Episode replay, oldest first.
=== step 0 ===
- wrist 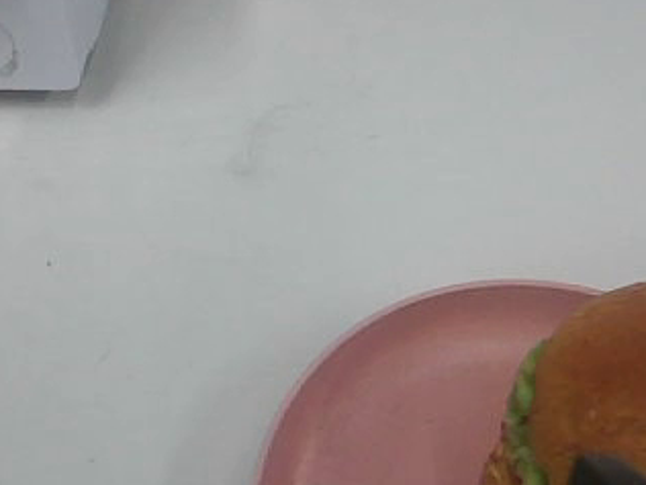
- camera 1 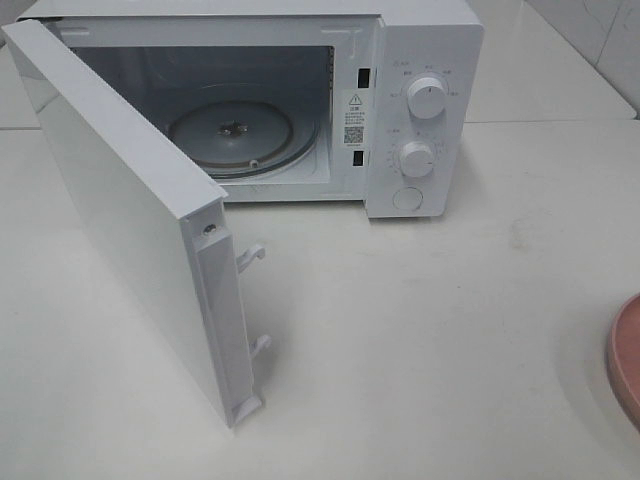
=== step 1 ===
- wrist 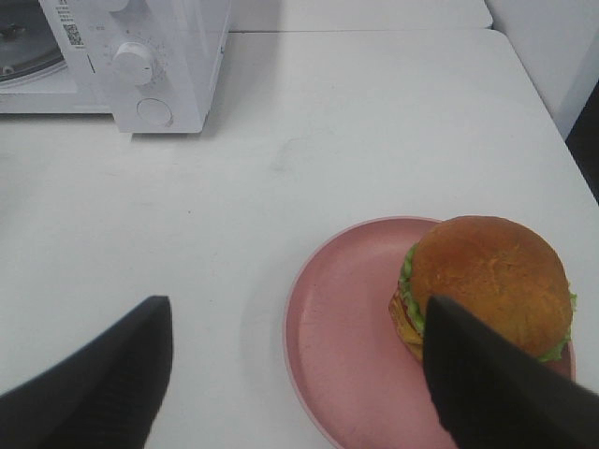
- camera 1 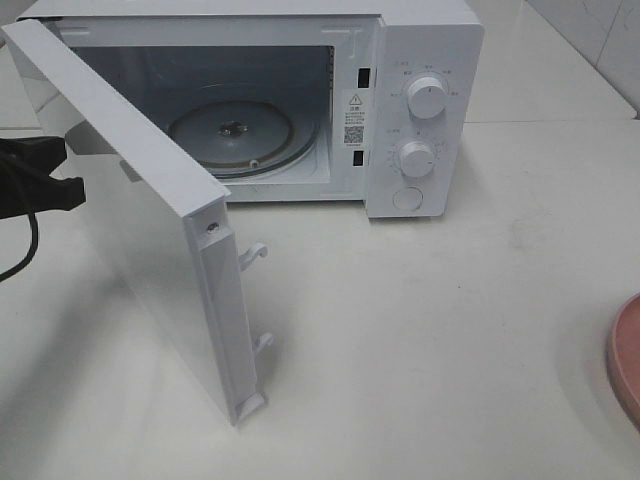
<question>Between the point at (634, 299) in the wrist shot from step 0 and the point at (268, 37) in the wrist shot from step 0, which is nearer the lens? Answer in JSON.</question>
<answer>{"answer": "point at (634, 299) in the wrist shot from step 0"}</answer>
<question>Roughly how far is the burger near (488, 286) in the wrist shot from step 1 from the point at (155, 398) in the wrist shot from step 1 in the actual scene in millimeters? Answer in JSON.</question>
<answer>{"answer_mm": 231}</answer>
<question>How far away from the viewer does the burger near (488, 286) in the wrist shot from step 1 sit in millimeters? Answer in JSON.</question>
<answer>{"answer_mm": 285}</answer>
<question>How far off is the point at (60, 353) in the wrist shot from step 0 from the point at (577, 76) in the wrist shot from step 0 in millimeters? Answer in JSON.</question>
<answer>{"answer_mm": 309}</answer>
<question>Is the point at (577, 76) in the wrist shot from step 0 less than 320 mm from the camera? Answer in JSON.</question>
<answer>{"answer": false}</answer>
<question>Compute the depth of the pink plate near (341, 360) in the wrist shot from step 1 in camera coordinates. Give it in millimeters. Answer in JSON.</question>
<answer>{"answer_mm": 356}</answer>
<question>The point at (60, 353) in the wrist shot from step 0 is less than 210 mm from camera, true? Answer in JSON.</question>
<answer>{"answer": false}</answer>
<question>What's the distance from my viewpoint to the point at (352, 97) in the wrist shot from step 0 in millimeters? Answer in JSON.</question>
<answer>{"answer_mm": 540}</answer>
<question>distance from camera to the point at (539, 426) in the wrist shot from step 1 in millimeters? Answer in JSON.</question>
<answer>{"answer_mm": 71}</answer>
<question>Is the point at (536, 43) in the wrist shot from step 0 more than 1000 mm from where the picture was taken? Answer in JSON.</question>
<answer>{"answer": false}</answer>
